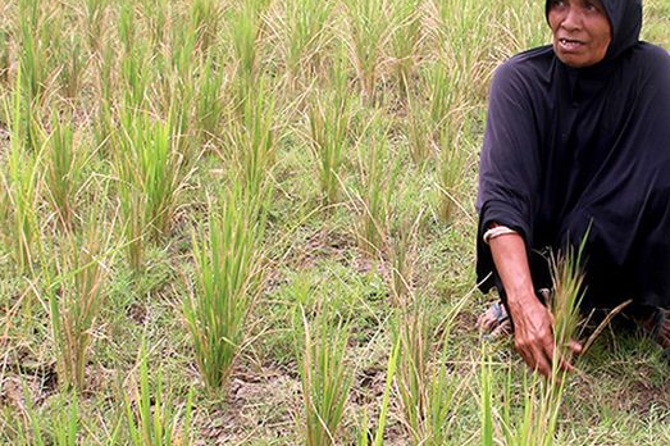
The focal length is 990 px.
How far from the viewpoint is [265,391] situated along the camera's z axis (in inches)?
95.6

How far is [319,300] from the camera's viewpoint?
2518 millimetres

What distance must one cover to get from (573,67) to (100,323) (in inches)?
54.4

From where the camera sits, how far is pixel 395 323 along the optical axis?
2508 millimetres

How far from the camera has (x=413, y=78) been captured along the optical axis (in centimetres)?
424

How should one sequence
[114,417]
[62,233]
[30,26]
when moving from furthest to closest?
1. [30,26]
2. [62,233]
3. [114,417]

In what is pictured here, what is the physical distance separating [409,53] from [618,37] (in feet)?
5.94

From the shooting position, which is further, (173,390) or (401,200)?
(401,200)

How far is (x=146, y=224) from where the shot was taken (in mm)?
2822

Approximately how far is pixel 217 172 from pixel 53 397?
1164 mm

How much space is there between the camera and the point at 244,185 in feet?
10.2

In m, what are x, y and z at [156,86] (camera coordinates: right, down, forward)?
(-0.62, -0.48, 3.51)

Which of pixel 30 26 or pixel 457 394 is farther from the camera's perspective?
pixel 30 26

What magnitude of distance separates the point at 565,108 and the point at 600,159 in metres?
0.16

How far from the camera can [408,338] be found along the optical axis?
7.23 feet

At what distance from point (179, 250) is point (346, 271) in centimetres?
51

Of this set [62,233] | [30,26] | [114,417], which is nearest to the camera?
[114,417]

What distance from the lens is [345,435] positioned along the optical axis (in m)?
2.26

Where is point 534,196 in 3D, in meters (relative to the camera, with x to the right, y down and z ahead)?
(0.51, -0.07, 2.52)

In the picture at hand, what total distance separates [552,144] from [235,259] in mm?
878

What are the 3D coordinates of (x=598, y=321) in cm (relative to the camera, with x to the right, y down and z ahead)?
(71, 26, 266)

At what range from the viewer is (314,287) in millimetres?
2841
